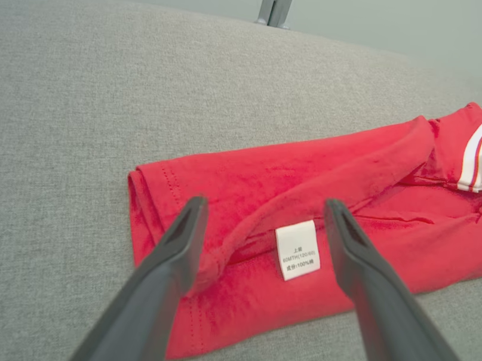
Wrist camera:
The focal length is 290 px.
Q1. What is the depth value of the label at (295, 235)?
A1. Approximately 174 millimeters

